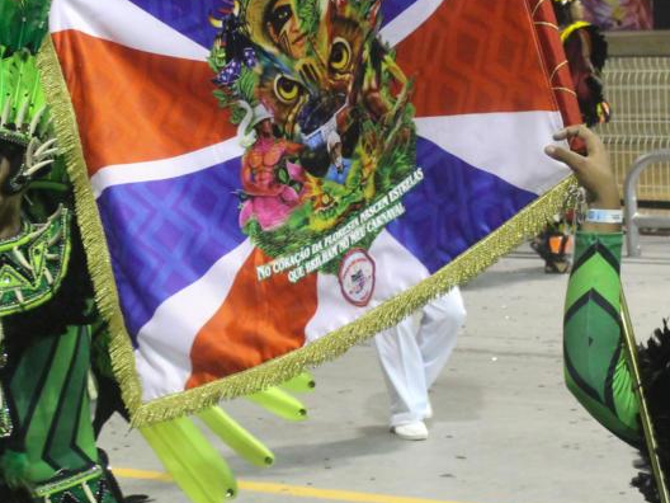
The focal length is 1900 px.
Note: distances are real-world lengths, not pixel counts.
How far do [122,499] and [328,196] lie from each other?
1.03 m

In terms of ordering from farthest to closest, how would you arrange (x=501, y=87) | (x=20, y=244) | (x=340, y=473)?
(x=340, y=473), (x=20, y=244), (x=501, y=87)

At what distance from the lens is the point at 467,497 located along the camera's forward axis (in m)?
7.43

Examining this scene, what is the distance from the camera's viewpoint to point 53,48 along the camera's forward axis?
418cm

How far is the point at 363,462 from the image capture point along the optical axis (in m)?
8.05

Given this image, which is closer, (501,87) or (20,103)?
(501,87)

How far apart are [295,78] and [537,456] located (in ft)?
14.2

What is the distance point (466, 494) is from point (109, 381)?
3164 mm

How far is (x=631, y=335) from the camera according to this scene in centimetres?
352

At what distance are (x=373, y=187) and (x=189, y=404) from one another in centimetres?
61

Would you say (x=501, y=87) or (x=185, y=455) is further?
(x=185, y=455)

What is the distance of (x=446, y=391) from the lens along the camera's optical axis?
926 centimetres

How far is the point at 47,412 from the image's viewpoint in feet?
14.3

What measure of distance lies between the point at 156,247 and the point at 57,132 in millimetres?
359

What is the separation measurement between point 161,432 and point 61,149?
774 millimetres

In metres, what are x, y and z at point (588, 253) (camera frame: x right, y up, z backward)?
(0.46, 0.00, -3.47)

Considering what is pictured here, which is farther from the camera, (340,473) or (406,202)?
(340,473)

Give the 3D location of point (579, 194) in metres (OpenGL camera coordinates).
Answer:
(0.47, 0.11, -3.67)

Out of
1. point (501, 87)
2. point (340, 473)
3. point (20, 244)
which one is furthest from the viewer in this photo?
point (340, 473)

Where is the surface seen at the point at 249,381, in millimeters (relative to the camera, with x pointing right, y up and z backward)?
(-177, -268, -3923)

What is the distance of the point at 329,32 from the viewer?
390 cm

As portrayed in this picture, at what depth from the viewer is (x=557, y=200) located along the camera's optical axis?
3.59 m

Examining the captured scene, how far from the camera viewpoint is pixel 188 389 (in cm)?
400
